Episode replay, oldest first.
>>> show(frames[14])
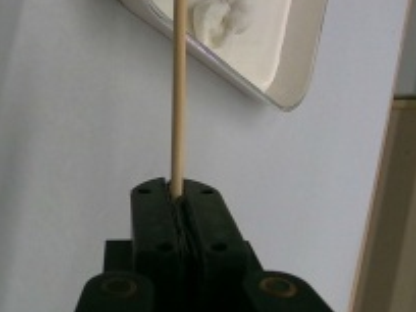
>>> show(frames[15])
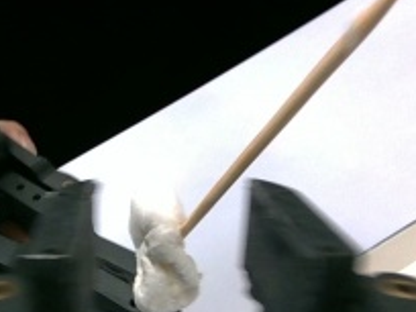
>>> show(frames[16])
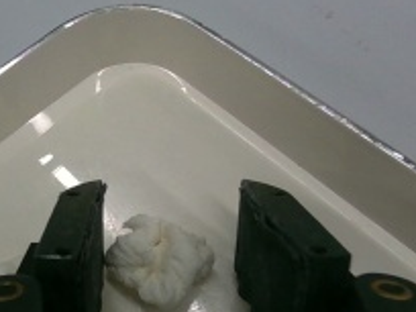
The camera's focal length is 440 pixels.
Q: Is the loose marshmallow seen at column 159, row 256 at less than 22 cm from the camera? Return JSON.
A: {"answer": true}
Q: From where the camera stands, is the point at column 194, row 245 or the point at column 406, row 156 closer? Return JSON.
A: {"answer": "point at column 194, row 245"}
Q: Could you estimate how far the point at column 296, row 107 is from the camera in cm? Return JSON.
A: {"answer_cm": 12.0}
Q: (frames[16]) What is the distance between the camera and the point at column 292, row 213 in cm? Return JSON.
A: {"answer_cm": 8.1}
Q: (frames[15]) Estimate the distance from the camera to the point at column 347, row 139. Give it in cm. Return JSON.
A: {"answer_cm": 35.4}
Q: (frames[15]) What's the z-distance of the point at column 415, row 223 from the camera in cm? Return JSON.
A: {"answer_cm": 24.3}
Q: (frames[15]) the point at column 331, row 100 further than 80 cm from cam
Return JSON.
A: {"answer": false}
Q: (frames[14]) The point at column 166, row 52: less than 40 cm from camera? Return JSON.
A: {"answer": true}
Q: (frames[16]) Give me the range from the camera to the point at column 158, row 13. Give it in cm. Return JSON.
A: {"answer_cm": 13.4}
